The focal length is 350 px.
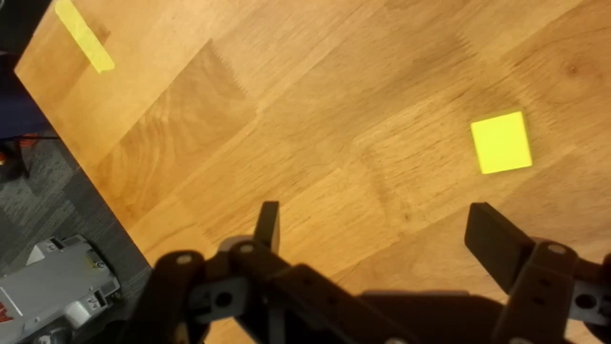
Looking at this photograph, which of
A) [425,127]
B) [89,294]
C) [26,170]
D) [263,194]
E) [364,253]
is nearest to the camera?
[425,127]

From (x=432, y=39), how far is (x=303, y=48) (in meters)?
0.10

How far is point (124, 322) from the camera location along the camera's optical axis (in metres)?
1.65

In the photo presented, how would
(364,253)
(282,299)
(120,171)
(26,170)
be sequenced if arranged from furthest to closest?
(26,170), (120,171), (364,253), (282,299)

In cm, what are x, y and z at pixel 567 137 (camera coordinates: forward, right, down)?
(22.5, 16.7, -2.4)

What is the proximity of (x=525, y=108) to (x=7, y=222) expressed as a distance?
2.37 m

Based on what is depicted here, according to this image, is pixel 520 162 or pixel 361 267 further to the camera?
pixel 361 267

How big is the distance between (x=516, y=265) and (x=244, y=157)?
0.784ft

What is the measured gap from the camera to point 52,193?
5.394 ft

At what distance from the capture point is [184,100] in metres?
0.33

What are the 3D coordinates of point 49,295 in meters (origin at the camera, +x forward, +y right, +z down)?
(1.373, -1.007, 0.474)

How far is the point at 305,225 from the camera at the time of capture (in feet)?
1.02

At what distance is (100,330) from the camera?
66.02 inches

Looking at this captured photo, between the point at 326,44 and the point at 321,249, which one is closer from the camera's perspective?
the point at 326,44

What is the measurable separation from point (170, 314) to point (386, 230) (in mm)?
224

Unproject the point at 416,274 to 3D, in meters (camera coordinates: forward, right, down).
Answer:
(0.286, 0.089, 0.082)

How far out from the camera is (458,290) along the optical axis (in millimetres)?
277

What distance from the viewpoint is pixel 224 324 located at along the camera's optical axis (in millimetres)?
381

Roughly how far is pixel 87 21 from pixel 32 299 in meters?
1.42

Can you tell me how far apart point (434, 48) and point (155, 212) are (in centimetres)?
31.2

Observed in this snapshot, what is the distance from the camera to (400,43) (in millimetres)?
247

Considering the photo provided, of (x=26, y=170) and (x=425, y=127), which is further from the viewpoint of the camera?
(x=26, y=170)

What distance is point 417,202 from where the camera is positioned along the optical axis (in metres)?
0.27
